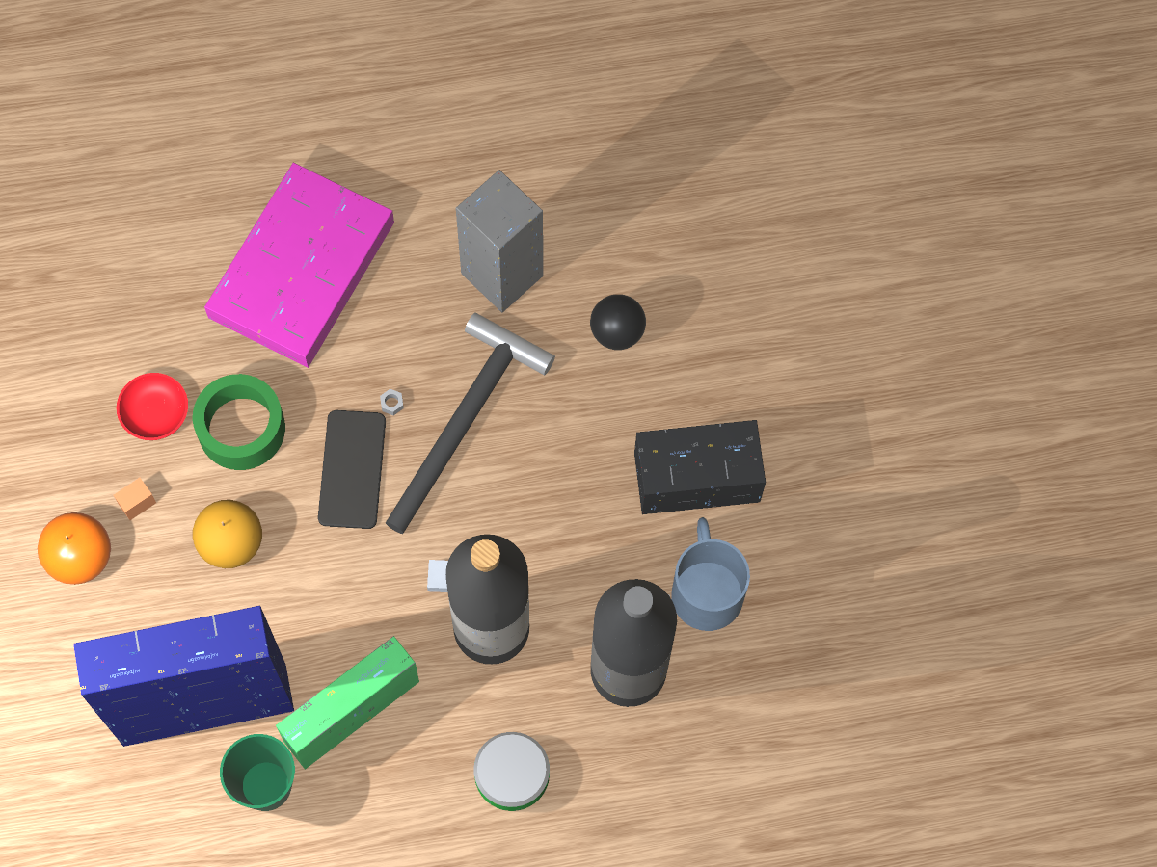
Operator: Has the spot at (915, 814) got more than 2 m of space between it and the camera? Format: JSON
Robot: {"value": true}
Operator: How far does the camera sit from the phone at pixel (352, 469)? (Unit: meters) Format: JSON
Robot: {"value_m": 2.89}
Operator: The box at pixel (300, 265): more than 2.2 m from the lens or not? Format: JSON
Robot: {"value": true}
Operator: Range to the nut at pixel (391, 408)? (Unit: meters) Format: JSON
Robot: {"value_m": 2.91}
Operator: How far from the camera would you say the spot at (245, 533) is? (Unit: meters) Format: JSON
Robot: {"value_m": 2.80}
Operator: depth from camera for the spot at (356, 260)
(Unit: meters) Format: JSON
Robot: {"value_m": 2.94}
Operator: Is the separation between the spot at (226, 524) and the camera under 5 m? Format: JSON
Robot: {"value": true}
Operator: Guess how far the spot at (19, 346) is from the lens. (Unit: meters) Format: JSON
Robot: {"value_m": 2.94}
